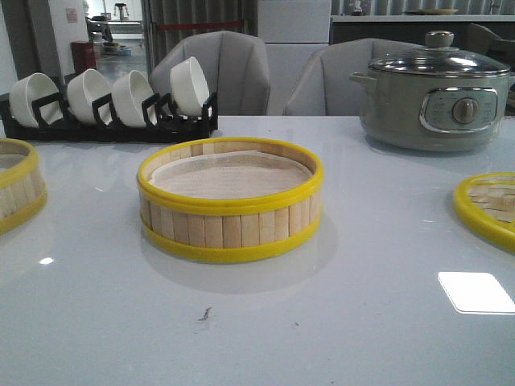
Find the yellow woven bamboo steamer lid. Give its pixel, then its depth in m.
(486, 202), 0.471 m
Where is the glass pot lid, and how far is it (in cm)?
(439, 55), 69.8 cm
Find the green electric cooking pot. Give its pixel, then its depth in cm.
(459, 111), 62.4 cm
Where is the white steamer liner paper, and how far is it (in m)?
(228, 174), 0.546 m
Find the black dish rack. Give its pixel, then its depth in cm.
(160, 127), 75.4 cm
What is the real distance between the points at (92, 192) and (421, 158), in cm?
54.1
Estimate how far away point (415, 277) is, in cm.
38.2
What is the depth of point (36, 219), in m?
0.489
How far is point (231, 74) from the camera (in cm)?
154.4
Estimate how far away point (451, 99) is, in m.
0.624
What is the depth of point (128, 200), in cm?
54.2
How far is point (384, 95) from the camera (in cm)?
68.8
